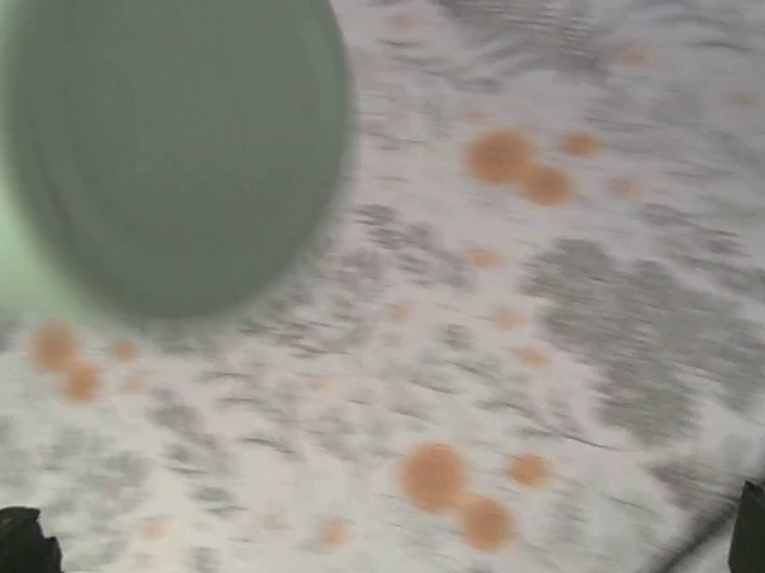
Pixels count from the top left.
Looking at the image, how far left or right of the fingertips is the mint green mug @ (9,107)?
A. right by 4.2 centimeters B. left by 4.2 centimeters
B
